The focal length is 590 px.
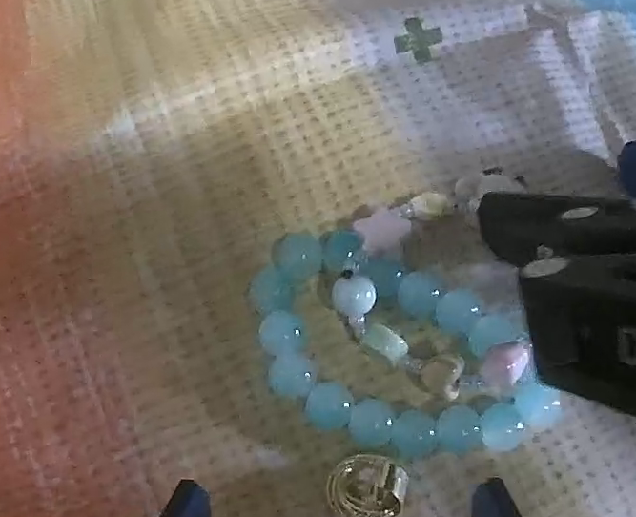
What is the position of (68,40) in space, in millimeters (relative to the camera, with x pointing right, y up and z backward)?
(-86, 79, -182)

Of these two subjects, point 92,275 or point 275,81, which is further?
point 275,81

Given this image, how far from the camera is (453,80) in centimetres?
17.5

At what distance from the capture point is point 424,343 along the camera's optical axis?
142mm

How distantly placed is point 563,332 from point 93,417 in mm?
110

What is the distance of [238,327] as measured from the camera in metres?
0.14

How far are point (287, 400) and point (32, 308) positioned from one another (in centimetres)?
7.4

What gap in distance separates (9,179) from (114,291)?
0.05m

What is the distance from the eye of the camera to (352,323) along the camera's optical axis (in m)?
0.14

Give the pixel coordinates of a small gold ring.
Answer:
(367, 492)

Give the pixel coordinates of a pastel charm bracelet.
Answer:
(389, 340)

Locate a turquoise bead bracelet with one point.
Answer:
[332, 402]

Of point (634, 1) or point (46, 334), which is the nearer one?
point (46, 334)

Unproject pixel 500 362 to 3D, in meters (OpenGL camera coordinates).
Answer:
(0.045, -0.025, -0.139)

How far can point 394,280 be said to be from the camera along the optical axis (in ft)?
0.48

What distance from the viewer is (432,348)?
142 millimetres

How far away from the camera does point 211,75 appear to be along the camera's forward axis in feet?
0.56

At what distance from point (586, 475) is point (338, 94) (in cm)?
12.7

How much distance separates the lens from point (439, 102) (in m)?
0.17

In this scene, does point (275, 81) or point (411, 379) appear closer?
point (411, 379)
